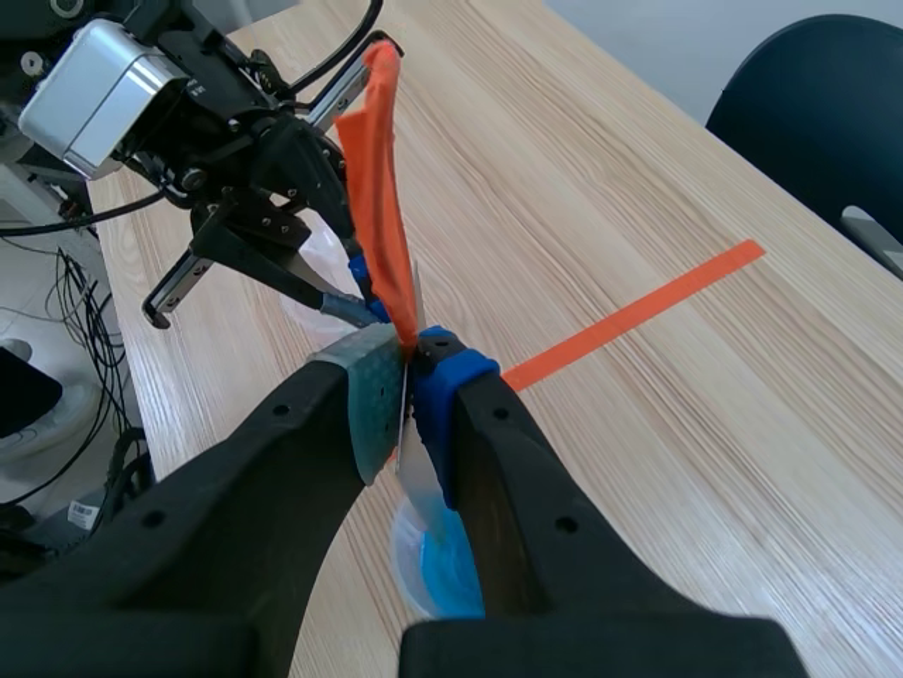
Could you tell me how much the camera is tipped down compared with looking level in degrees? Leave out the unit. 59
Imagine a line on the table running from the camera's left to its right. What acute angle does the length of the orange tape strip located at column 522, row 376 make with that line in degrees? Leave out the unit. 27
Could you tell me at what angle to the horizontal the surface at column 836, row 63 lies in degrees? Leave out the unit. 59
